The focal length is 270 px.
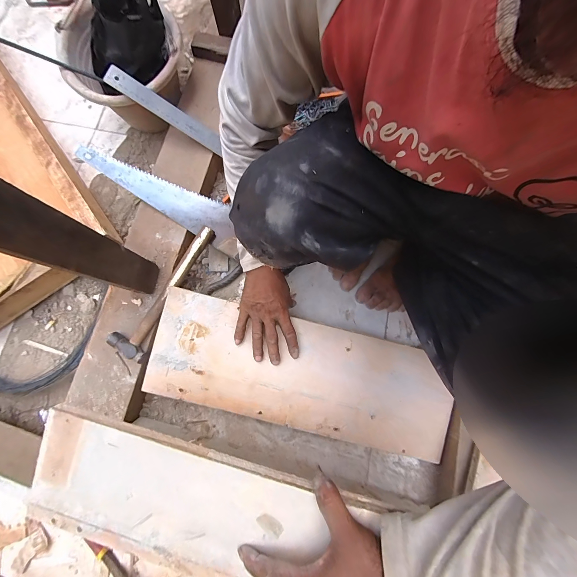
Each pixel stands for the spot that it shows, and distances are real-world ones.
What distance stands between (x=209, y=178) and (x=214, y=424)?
53.3cm

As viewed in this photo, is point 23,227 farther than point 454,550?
Yes

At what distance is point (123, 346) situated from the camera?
494 millimetres

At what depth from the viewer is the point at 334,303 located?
1.951 feet

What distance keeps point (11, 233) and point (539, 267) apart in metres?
0.522

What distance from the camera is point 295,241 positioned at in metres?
0.247

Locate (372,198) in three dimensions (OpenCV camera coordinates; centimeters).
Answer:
(9.5, -10.1, 30.4)

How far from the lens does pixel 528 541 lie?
216 millimetres

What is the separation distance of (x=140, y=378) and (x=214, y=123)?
1.878 feet

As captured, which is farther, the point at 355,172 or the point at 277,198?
the point at 355,172

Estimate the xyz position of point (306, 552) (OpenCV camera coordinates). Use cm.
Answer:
(2.0, 28.9, 29.5)

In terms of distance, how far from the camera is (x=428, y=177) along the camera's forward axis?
0.265m

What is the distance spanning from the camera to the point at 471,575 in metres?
0.228

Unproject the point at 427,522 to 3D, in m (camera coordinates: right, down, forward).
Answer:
(0.137, 0.231, 0.267)

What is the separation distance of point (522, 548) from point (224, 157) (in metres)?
0.533

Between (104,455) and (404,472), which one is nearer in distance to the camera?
(104,455)

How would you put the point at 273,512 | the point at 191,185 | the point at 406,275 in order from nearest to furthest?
the point at 273,512
the point at 406,275
the point at 191,185

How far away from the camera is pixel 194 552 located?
0.310 metres

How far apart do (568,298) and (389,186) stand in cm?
19.5

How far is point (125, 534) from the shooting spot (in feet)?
1.040

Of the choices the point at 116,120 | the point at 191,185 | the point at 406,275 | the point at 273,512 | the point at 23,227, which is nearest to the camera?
the point at 23,227

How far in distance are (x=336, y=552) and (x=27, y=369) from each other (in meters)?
0.692

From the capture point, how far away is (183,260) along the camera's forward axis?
0.539 meters
